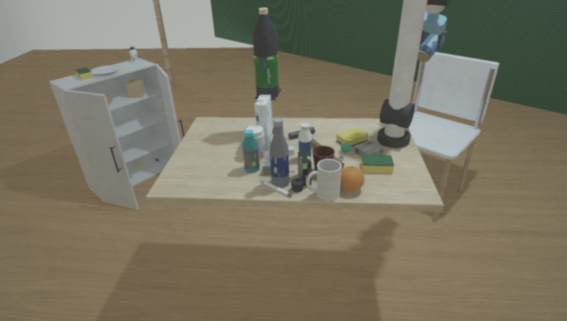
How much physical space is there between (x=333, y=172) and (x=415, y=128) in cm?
132.6

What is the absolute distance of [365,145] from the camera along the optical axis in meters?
1.375

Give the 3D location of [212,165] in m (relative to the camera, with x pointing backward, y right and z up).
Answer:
(-1.342, -0.256, -0.017)

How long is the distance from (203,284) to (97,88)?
1465 mm

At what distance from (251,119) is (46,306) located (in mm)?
1335

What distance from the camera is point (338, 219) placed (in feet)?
7.389

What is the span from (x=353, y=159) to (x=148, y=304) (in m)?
1.204

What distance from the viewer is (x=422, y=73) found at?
2.288 meters

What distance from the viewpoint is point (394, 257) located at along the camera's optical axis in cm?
198.0

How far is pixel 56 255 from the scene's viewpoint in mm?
2049

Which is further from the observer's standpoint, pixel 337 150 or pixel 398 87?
pixel 337 150

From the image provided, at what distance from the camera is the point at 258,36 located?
129.9cm

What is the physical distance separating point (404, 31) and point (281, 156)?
1.910ft

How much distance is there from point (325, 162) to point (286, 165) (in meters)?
0.121

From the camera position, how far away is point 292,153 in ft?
4.531

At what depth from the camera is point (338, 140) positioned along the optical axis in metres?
1.448

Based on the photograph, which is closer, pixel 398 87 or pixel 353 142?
pixel 398 87

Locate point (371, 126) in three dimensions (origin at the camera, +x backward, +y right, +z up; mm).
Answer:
(-1567, 369, 142)

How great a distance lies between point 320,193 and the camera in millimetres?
1146

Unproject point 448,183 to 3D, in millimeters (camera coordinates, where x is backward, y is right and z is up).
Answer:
(-2535, 1110, -156)
